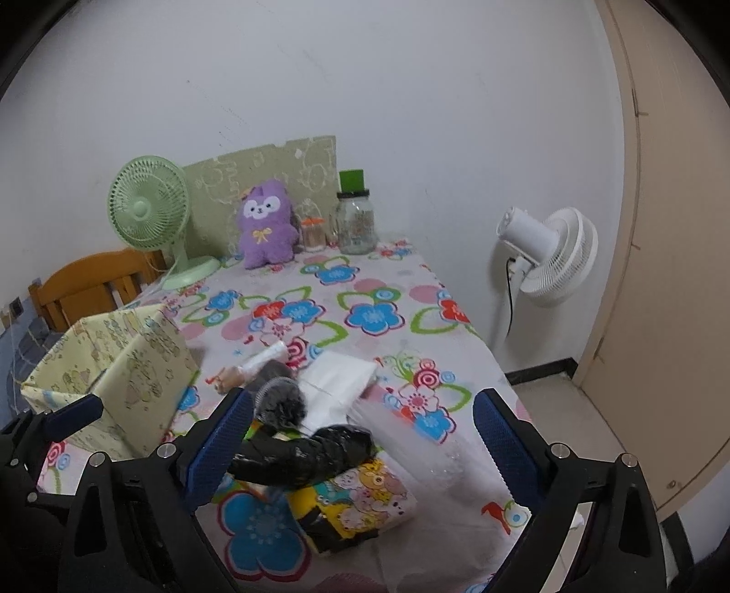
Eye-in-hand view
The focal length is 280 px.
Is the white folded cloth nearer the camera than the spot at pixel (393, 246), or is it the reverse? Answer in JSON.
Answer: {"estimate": "white folded cloth"}
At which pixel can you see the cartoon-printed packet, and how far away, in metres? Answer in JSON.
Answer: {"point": [365, 497], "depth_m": 0.16}
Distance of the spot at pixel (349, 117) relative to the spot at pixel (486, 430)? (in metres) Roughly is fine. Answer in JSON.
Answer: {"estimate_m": 0.74}
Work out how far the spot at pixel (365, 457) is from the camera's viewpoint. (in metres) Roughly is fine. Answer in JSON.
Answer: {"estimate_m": 0.18}
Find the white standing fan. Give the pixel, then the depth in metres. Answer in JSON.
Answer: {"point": [552, 256], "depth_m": 0.59}
